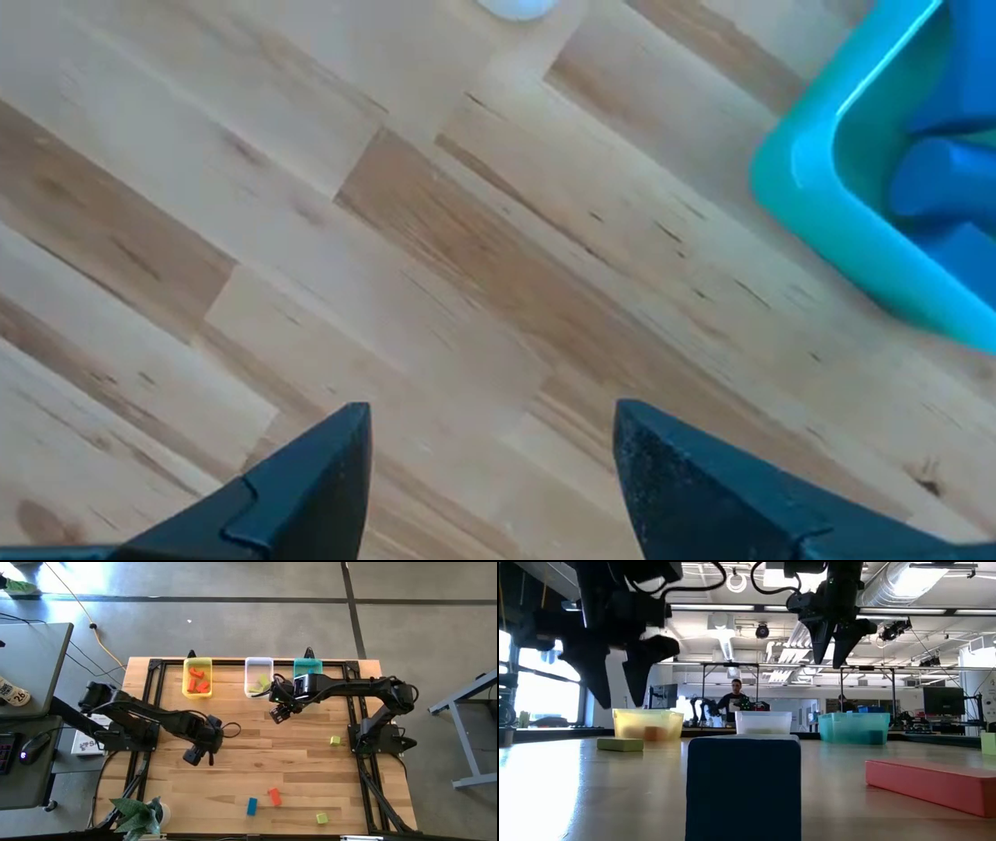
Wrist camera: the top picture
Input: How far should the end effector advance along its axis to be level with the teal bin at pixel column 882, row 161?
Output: 156 millimeters
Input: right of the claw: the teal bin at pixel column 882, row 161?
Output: Yes
